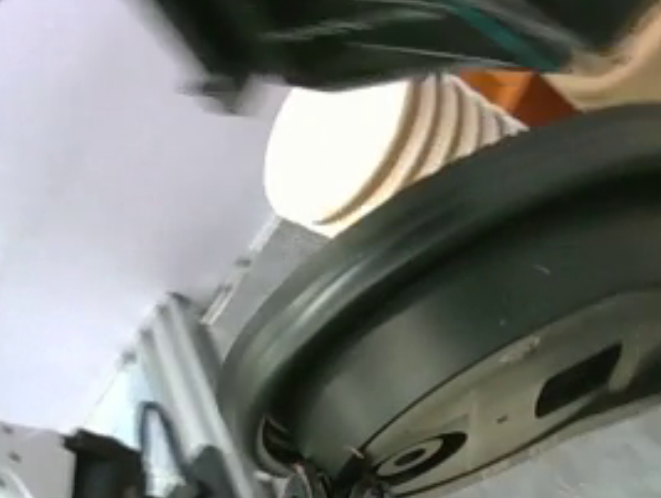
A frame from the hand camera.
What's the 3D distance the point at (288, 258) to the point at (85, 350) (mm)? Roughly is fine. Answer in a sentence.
From the point at (288, 258) to the point at (85, 350) it is 259 millimetres.
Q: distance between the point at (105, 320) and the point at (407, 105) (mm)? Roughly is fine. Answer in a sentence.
The straight-line distance between the point at (105, 320) and the point at (407, 105) is 589 millimetres.
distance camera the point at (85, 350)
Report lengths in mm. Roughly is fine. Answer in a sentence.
The range from the camera to the point at (85, 350) is 921 millimetres.
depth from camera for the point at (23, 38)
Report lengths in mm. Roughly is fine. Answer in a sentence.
From where the picture was taken, the point at (23, 38) is about 774 millimetres away.
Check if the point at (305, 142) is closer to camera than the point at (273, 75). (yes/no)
No
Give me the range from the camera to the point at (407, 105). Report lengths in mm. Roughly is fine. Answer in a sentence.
The depth of the point at (407, 105) is 391 millimetres.
